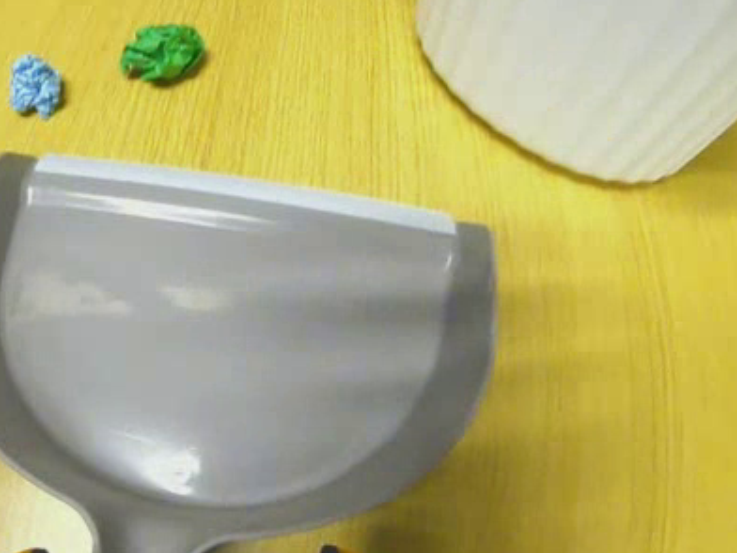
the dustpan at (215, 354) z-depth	207 mm
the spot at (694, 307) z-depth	268 mm
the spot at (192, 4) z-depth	309 mm
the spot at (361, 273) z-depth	233 mm
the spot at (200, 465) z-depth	187 mm
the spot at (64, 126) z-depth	254 mm
